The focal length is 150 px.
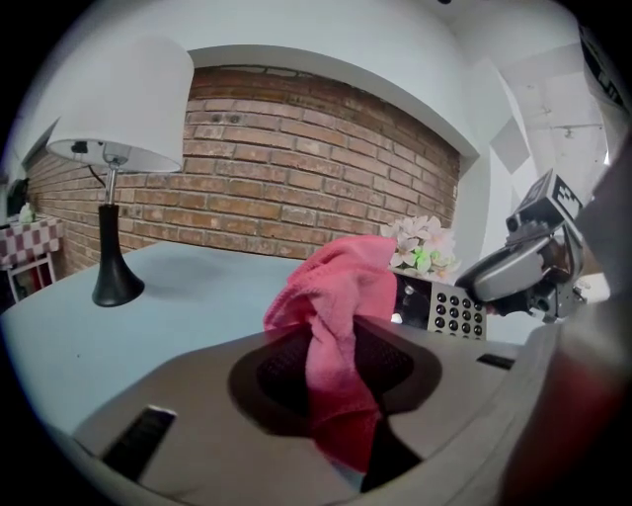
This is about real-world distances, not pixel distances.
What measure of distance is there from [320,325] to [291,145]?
507 mm

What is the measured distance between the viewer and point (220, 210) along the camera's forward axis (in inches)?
15.96

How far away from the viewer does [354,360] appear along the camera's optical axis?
0.300 feet

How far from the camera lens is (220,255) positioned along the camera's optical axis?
15.11 inches

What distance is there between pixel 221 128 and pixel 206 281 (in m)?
0.474

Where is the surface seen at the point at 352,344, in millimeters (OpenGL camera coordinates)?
(20, -65, -92)

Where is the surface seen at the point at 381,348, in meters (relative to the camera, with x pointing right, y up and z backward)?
(0.031, -0.052, -0.067)

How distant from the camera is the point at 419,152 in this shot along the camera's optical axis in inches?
20.23

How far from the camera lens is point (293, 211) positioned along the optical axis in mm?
460

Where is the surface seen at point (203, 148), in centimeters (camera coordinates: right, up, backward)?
(-38.3, 32.4, -34.7)

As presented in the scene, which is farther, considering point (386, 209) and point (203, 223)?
point (386, 209)

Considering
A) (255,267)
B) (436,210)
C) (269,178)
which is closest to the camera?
(255,267)

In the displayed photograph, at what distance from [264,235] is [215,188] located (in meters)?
0.219

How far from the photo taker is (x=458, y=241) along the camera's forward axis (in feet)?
1.976

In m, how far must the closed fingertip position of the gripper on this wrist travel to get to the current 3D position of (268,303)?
0.163

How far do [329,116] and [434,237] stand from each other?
0.506 metres

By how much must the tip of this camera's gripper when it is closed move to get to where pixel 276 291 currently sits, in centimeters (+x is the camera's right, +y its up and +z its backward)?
(-9.8, -2.8, -16.9)

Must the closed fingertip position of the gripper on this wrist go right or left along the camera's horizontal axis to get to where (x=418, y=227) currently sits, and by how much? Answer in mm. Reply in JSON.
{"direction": "right", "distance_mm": 162}

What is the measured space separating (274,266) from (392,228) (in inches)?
12.28

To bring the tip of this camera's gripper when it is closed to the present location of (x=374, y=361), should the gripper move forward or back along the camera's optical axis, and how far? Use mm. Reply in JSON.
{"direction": "back", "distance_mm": 37}

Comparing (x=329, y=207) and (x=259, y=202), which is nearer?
(x=259, y=202)

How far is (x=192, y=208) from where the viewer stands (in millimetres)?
379

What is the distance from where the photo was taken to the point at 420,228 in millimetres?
237

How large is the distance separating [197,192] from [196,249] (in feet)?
0.598

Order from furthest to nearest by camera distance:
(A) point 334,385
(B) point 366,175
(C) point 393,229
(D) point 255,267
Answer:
(B) point 366,175 > (D) point 255,267 > (C) point 393,229 > (A) point 334,385

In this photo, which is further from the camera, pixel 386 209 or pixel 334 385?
pixel 386 209

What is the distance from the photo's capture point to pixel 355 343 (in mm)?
92
